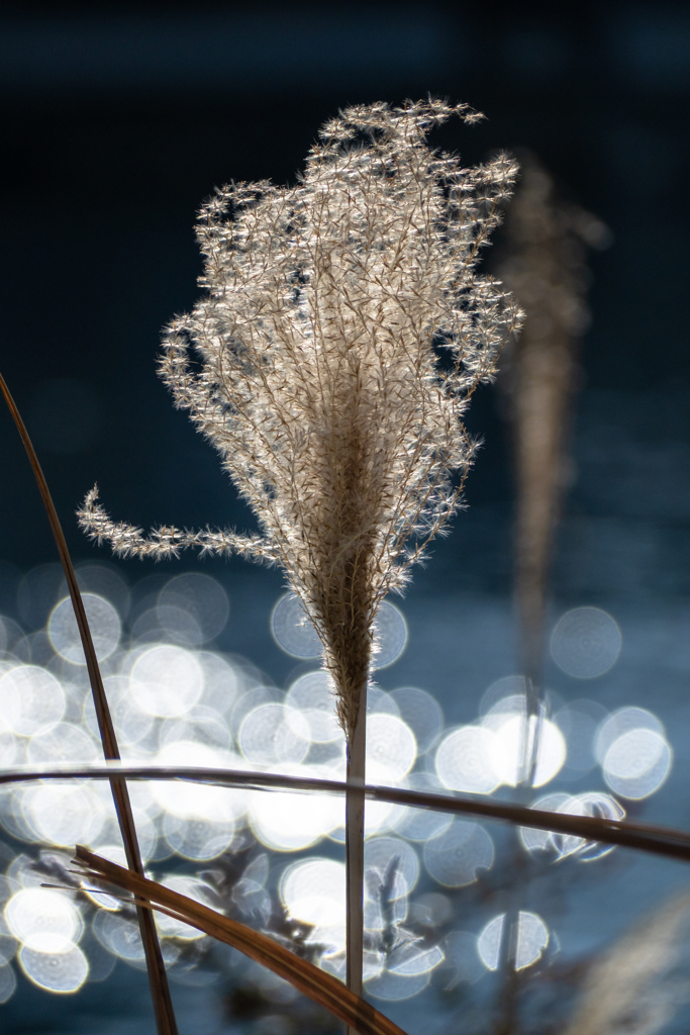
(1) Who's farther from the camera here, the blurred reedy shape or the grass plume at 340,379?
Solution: blurred reedy shape
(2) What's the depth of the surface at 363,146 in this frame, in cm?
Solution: 27.4
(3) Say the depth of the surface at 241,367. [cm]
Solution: 28.2
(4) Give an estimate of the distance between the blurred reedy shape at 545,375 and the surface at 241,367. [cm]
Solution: 22.0
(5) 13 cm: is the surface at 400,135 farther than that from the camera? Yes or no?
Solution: Yes.
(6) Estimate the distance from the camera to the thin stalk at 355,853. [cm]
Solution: 26.3
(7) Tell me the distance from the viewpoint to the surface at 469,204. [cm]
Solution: 27.7
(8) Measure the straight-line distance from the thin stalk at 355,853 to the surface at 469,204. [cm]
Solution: 21.8
